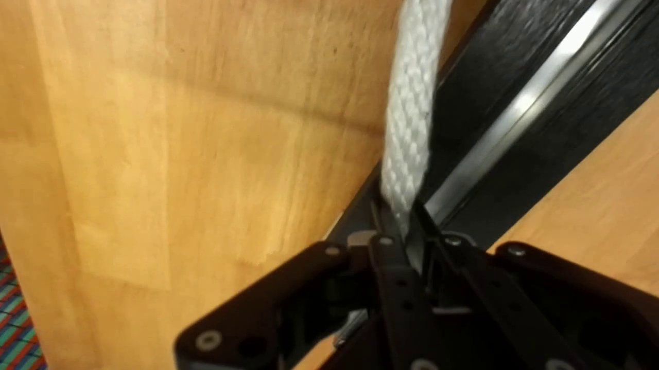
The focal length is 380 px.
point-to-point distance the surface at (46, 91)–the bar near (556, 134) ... 28.4 centimetres
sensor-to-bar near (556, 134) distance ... 15.0 centimetres
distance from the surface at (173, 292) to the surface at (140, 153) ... 13.7 centimetres
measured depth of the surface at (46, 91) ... 23.7 centimetres
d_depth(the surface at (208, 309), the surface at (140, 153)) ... 8.2 centimetres
